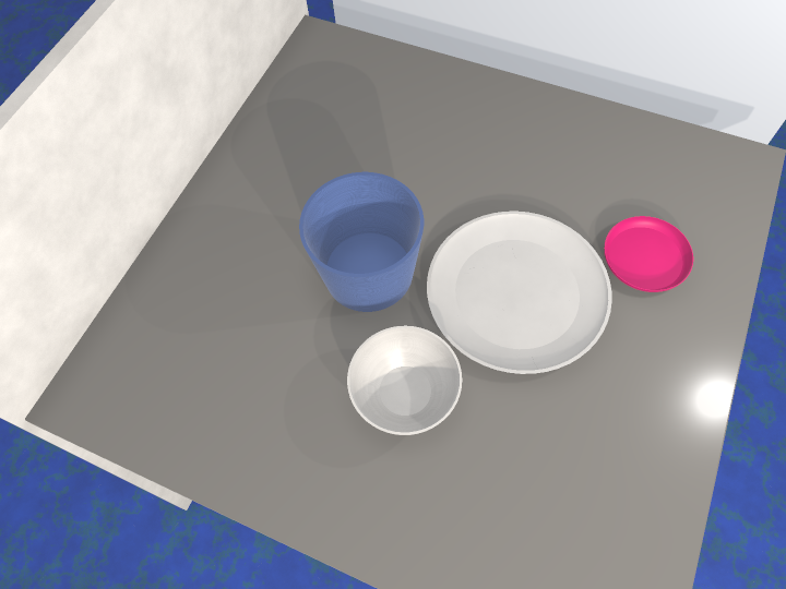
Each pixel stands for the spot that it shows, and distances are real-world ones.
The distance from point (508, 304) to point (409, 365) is 6.2 inches.
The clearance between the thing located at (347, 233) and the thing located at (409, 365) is 1.8 inches.
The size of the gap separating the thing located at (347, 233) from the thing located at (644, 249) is 10.0 inches.
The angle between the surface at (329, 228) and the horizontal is 83°.
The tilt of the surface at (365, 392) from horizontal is 48°.
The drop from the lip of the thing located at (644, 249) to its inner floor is 0.6 inches.
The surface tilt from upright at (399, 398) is 90°.
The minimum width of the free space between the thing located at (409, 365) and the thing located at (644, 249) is 10.0 inches.
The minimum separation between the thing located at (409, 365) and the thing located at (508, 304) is 1.0 inches.
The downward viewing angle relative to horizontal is 63°.
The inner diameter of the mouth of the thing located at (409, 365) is 5.1 inches.
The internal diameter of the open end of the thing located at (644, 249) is 4.5 inches.
